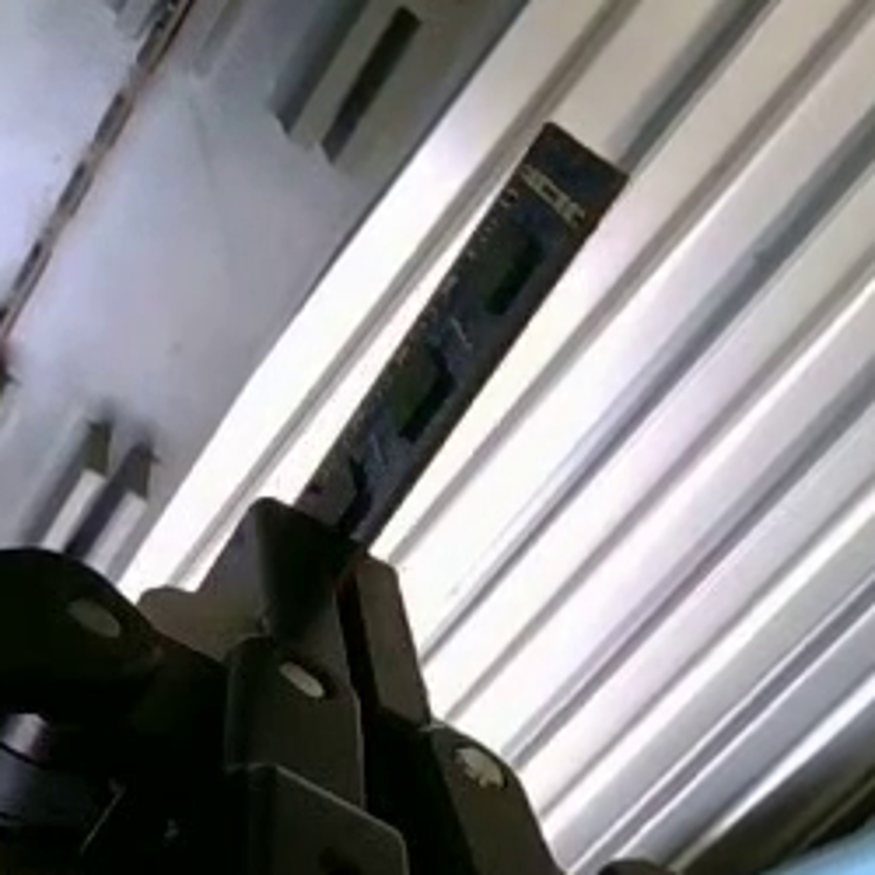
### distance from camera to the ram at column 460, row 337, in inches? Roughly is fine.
6 in

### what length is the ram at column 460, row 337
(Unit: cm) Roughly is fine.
5 cm

